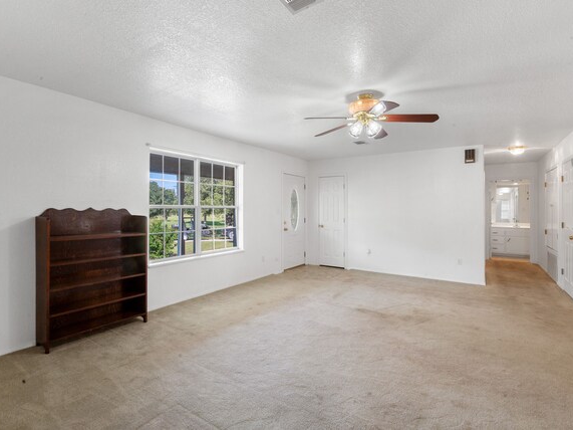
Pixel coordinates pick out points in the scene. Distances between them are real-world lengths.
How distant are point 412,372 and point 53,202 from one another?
3.75m

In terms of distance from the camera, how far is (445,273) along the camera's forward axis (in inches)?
233

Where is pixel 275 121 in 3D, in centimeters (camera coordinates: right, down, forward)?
(-15, -125, 411)

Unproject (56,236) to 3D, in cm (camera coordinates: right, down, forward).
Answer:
(-229, 21, 300)

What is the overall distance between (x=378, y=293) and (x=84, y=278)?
4.04 metres

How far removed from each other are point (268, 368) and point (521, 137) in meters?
5.23

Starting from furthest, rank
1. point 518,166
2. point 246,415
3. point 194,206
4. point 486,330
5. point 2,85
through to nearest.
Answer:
point 518,166
point 194,206
point 486,330
point 2,85
point 246,415

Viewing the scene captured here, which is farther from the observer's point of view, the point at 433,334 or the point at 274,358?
the point at 433,334

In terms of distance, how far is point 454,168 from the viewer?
585 cm

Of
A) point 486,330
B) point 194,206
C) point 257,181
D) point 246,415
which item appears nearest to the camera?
point 246,415

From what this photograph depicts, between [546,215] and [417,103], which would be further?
[546,215]

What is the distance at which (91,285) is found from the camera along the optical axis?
336 cm

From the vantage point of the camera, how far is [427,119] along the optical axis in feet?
9.54

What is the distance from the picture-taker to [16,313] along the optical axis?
2.84m

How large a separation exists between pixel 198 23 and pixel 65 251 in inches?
103

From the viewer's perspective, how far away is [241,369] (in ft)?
8.43

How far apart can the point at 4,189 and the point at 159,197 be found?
1.66m

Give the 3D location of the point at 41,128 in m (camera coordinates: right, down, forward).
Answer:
(-2.45, -0.87, 3.01)

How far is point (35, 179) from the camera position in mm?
2969

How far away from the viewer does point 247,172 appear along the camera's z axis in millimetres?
5603

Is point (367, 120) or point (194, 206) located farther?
point (194, 206)

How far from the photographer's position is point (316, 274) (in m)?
6.30

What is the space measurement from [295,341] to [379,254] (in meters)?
3.93
